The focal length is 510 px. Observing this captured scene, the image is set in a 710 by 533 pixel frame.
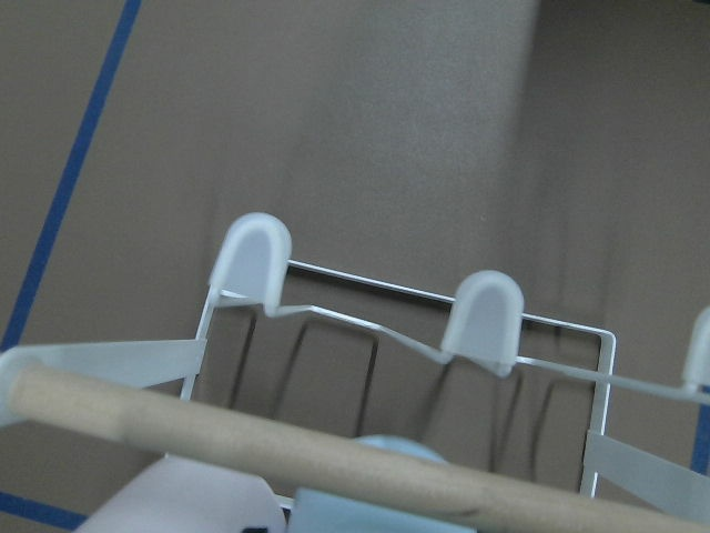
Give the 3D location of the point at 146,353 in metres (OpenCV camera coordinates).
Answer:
(-0.087, 0.037, 0.213)

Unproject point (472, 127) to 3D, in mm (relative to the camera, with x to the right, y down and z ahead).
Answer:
(72, -85, 318)

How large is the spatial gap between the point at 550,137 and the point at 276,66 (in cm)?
17.7

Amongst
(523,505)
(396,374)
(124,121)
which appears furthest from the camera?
(124,121)

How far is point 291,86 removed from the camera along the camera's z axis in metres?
0.322

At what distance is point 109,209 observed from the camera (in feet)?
1.014

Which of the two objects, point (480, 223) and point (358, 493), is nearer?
point (358, 493)

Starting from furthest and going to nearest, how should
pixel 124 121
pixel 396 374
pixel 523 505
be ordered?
pixel 124 121 → pixel 396 374 → pixel 523 505

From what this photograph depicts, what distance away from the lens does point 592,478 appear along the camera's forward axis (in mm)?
287

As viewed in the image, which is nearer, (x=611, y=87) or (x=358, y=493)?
(x=358, y=493)

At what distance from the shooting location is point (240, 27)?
1.074 ft

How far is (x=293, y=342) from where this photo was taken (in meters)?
0.296

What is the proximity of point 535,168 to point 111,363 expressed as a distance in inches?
10.05

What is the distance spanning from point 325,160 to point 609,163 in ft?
0.573

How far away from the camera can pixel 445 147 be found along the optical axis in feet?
1.038

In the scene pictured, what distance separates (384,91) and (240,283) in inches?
8.47

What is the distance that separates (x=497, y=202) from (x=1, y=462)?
1.059 ft

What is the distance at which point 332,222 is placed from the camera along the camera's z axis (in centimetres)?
30.9

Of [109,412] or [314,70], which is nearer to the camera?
[109,412]

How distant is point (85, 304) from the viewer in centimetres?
30.0

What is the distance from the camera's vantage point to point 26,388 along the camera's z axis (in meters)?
0.124

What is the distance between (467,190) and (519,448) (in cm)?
15.2

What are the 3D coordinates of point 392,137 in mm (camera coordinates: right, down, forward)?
(22, -79, 317)
